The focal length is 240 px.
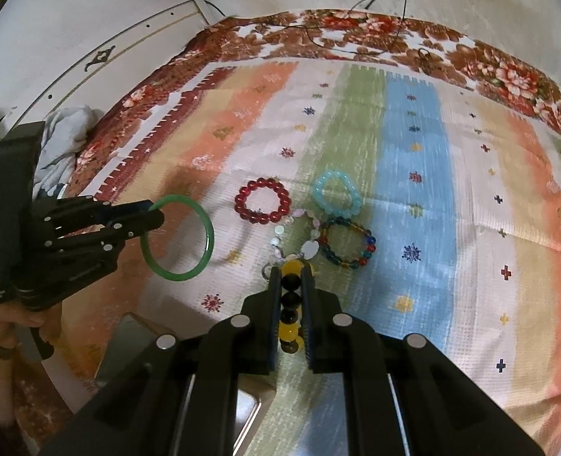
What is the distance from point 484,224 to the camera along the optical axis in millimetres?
230

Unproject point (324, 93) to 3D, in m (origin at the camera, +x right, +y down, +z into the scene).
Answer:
(0.086, -0.271, 0.421)

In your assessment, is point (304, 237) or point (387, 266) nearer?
point (387, 266)

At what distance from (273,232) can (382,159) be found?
0.19 meters

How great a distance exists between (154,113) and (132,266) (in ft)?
1.40

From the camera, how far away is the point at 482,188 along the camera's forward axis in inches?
10.07

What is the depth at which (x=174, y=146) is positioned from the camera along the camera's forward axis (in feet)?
1.33

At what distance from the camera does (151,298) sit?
9.90 inches

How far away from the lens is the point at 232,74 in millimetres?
541

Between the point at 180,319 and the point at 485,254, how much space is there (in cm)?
37.0

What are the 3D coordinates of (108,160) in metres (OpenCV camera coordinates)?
(-0.397, -0.148, 0.427)

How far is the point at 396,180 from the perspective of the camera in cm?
29.0

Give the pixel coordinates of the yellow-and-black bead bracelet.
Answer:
(290, 301)

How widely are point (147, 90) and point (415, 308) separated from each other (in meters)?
0.85

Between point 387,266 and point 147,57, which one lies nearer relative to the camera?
point 387,266

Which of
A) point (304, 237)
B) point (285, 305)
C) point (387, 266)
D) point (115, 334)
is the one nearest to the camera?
point (285, 305)

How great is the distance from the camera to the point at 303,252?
25.8 centimetres

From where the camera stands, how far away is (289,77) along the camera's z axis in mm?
476
